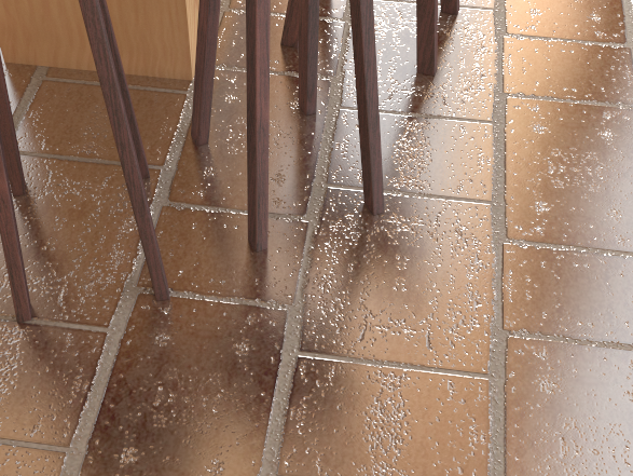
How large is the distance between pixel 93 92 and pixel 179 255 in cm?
65

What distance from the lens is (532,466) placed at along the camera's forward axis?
6.10 ft

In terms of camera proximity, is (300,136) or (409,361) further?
(300,136)

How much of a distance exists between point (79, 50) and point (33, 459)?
48.4 inches

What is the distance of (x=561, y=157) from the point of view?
8.12 feet

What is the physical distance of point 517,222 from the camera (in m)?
2.31

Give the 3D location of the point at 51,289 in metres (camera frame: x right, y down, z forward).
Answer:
(-0.60, 0.12, 2.13)

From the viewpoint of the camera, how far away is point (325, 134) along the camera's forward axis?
2.51 meters

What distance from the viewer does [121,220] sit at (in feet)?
7.47

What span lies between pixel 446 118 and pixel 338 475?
1108mm

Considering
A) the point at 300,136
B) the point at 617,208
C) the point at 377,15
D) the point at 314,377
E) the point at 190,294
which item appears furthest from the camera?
the point at 377,15

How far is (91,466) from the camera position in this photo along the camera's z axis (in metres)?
1.83

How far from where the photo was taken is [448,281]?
2179mm

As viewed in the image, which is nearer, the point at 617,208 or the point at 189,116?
the point at 617,208

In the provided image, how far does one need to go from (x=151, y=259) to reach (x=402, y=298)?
562 millimetres

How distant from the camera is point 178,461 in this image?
1841 millimetres

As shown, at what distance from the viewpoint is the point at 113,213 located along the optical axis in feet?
7.53

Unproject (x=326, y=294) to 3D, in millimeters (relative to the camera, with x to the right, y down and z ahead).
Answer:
(21, 126, 2141)

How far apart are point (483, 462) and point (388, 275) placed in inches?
19.8

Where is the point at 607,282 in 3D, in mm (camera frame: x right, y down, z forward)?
(660, 101, 2191)

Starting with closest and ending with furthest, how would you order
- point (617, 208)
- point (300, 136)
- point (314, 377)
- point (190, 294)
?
point (314, 377) → point (190, 294) → point (617, 208) → point (300, 136)

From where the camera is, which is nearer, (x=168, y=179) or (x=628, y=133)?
(x=168, y=179)

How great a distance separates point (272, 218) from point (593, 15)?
1.26 meters
